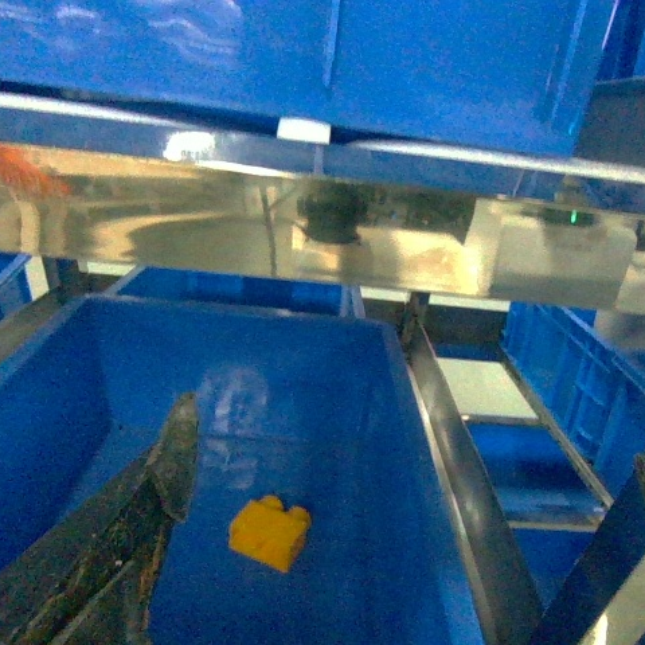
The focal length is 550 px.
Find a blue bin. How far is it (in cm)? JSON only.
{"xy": [346, 449], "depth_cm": 67.0}
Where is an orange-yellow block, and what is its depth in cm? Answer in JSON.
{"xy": [268, 534], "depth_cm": 50.2}
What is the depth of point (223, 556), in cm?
51.2
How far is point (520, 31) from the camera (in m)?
0.224
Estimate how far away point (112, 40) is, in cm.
20.5
